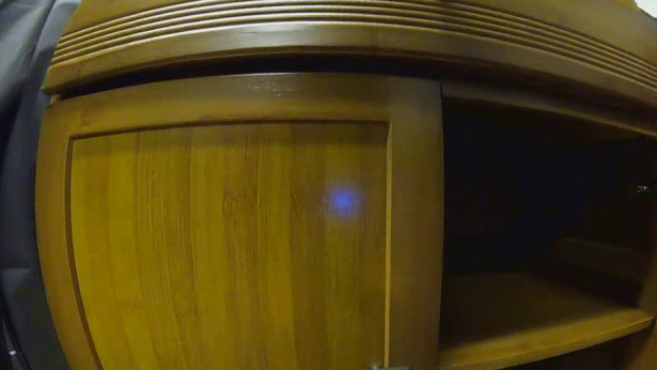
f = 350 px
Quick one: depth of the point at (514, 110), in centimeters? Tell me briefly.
Estimated at 21.7 cm.
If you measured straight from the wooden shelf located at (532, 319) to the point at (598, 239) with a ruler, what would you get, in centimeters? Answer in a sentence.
My estimate is 16.5 cm.
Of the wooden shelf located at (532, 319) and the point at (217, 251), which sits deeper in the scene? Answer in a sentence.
The wooden shelf located at (532, 319) is further away.
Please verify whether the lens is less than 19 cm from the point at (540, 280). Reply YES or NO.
NO
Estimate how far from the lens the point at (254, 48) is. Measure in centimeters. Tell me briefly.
Approximately 18.2 cm.
